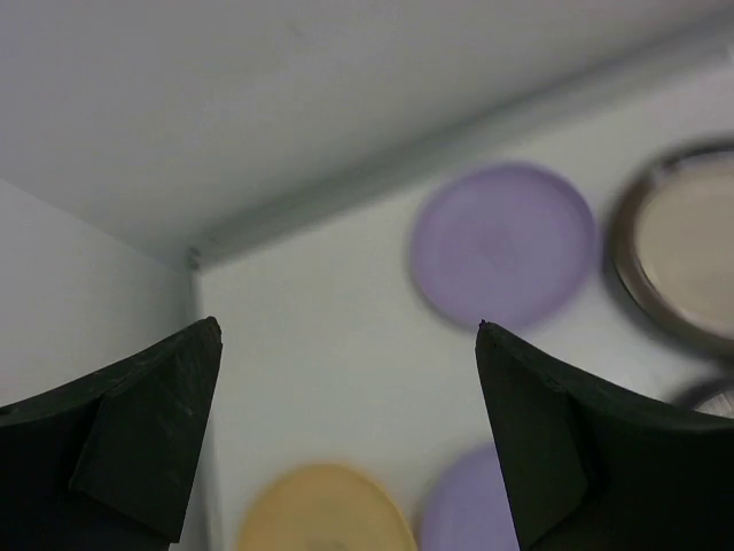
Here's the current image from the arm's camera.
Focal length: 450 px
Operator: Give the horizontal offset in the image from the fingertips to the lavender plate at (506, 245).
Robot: Right: 15.9 cm
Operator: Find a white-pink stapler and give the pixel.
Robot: Not found
